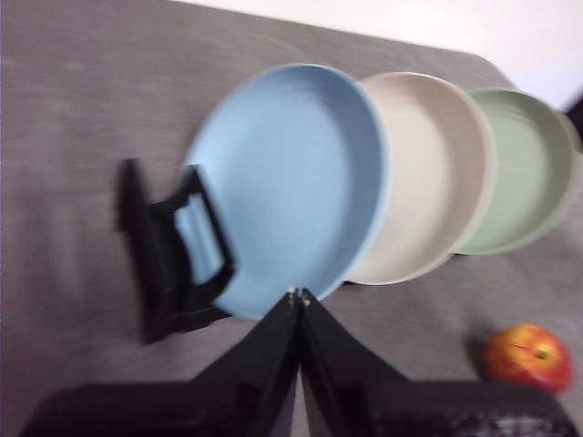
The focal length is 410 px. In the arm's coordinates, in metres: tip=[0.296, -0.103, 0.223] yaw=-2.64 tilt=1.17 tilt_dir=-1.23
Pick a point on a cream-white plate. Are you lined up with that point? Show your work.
Cream-white plate: pixel (436, 174)
Spot straight below the gripper: below the picture
Offset right in the picture ≈ 0.160 m
Offset up in the picture ≈ 0.215 m
Picture right, in the arm's axes = (cos(yaw), sin(yaw)) = (cos(-2.64), sin(-2.64)) = (-0.877, -0.481)
Picture up, in the arm's axes = (-sin(yaw), cos(yaw)) = (0.481, -0.877)
Move = offset right × picture right + offset up × picture up = 0.160 × (-0.877, -0.481) + 0.215 × (0.481, -0.877) = (-0.037, -0.266) m
Goal = tip + move = (0.296, -0.103) + (-0.037, -0.266) = (0.259, -0.369) m
Distance to move = √((-0.037)² + (-0.266)²) = 0.269 m
Lined up (within 0.02 m)? 0.269 ≥ 0.02, so no
